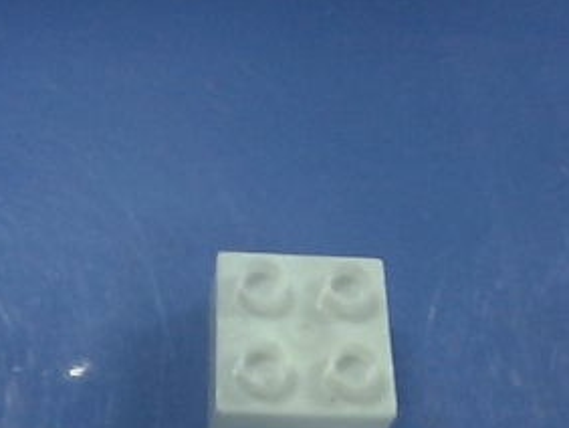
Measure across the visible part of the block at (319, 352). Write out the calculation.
Actual span ≈ 3.2 cm
Endpoints: (213, 349), (391, 355)
Span in the image = sqrt((391 - 213)^2 + (355 - 349)^2) = 178 px
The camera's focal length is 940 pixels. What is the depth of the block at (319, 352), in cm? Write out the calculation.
Depth = focal length * actual span / span in the image = 940 * 3.2 / 178 = 16.9 cm
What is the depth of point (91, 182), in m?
0.20
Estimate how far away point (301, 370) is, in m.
0.17
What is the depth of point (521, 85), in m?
0.23
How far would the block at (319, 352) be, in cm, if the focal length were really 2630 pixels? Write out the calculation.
Depth = focal length * actual span / span in the image = 2630 * 3.2 / 178 = 47.3 cm
